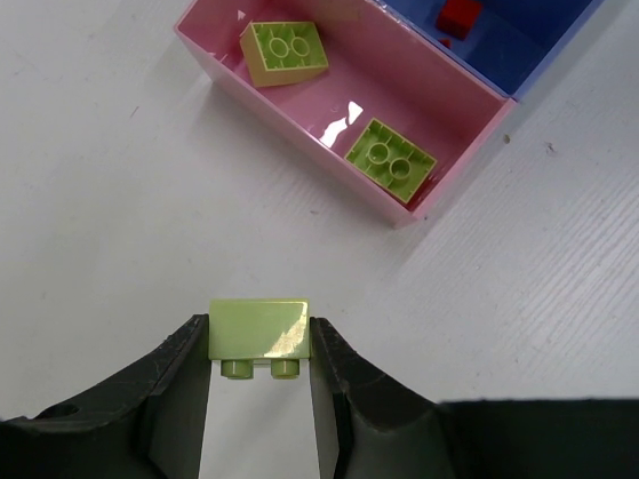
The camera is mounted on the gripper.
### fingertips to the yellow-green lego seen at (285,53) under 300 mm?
yes

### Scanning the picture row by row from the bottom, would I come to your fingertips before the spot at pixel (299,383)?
No.

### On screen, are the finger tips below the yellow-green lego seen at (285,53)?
Yes.

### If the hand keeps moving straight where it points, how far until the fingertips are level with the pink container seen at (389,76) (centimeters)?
Roughly 19 cm.

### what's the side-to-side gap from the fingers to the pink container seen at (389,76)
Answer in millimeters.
From here, 77 mm to the right.

